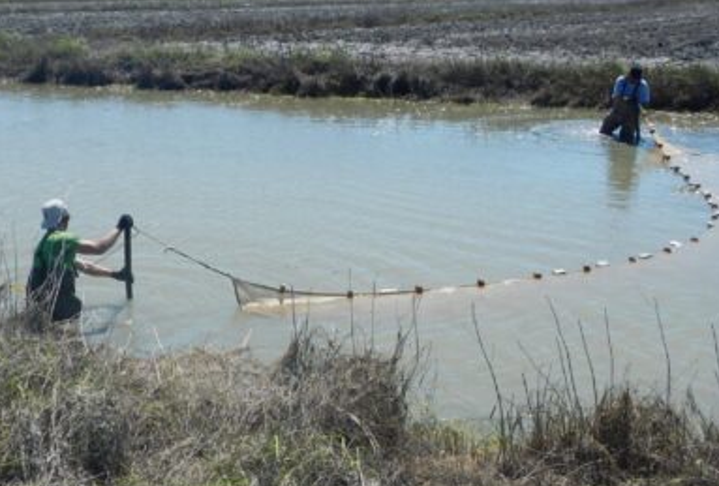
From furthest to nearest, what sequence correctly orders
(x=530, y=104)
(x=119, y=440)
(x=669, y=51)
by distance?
(x=669, y=51)
(x=530, y=104)
(x=119, y=440)

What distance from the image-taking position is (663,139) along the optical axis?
18423 millimetres

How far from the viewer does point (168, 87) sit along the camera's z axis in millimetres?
24665

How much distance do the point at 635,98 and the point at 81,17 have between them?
3741cm

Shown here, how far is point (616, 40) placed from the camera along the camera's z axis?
3713 centimetres

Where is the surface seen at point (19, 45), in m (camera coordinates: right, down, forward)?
(-9.93, -5.77, 27.86)

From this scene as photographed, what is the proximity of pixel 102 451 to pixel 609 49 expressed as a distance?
3176cm

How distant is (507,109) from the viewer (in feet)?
71.6

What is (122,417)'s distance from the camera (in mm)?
4539

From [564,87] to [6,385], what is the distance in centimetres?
1929

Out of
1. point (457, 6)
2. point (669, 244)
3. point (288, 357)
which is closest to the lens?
point (288, 357)

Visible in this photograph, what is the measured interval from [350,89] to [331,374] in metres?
19.0

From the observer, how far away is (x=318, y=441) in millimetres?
4584

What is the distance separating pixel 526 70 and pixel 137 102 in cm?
921

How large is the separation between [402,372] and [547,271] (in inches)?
202

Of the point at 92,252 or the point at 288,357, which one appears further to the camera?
the point at 92,252

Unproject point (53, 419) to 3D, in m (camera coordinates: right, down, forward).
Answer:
(-1.38, 0.80, 4.30)

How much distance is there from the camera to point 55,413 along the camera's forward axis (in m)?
4.36

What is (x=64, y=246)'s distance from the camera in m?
7.40

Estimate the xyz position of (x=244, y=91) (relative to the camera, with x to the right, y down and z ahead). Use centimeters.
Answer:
(-288, -382, 2435)

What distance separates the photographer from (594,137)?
18.4 meters
